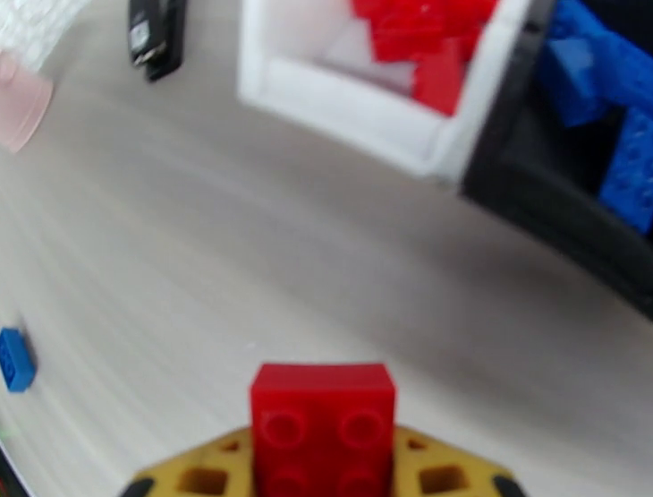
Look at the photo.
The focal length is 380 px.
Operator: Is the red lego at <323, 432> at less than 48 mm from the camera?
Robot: nope
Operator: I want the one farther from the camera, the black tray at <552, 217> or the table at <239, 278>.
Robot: the table
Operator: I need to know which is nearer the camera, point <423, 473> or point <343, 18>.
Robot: point <423, 473>
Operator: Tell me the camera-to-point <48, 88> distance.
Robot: 290 mm
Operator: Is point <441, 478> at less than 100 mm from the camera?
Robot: yep
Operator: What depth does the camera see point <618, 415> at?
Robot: 128 mm
